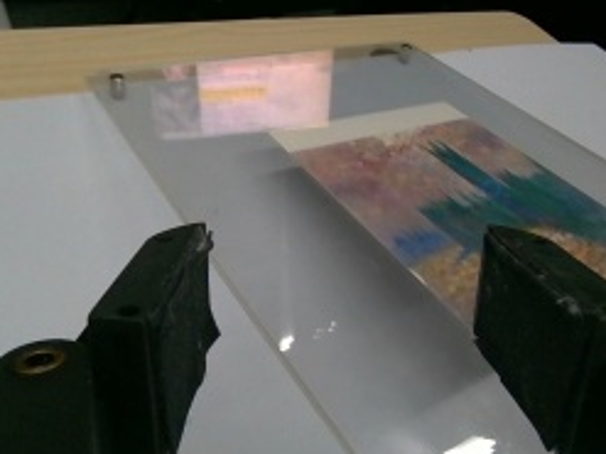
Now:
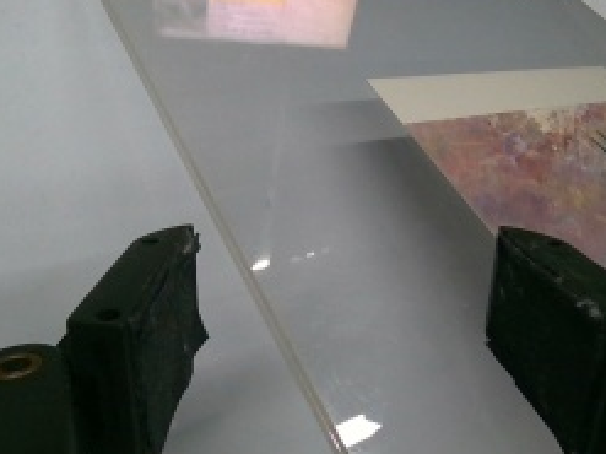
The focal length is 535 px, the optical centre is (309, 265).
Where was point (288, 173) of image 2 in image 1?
[229, 194]
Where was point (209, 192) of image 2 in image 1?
[180, 209]
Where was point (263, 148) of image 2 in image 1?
[212, 182]
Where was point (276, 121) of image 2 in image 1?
[220, 166]
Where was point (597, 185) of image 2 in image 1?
[418, 171]
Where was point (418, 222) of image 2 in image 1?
[318, 214]
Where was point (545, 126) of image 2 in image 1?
[389, 142]
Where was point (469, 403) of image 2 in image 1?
[353, 311]
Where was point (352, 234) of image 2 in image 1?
[272, 224]
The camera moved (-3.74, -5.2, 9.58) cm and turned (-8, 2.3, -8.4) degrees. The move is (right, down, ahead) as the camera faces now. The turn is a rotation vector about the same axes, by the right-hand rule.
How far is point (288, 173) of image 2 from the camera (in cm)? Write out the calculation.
In image 1: (229, 194)
Lens distortion: small
With the camera's turn undone = (229, 194) rotated by (8, -2.3, 8.4) degrees = (221, 102)
Disparity in y = 102 − 173 = -71 px
Pixels from centre = 102 − 265 = -163 px
Depth = (focal length × move down − pixels from centre × move ahead) / disparity = (535 × (-5.2) − (-163) × 9.58) / (-71) = (-2782 − (-1561.54)) / (-71) = -1220.46 / (-71) = 17.2 cm
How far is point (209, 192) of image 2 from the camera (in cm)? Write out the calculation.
In image 1: (180, 209)
Lens distortion: small
With the camera's turn undone = (180, 209) rotated by (8, -2.3, 8.4) degrees = (169, 110)
Disparity in y = 110 − 192 = -82 px
Pixels from centre = 110 − 265 = -155 px
Depth = (focal length × move down − pixels from centre × move ahead) / disparity = (535 × (-5.2) − (-155) × 9.58) / (-82) = (-2782 − (-1484.9)) / (-82) = -1297.1 / (-82) = 15.8 cm
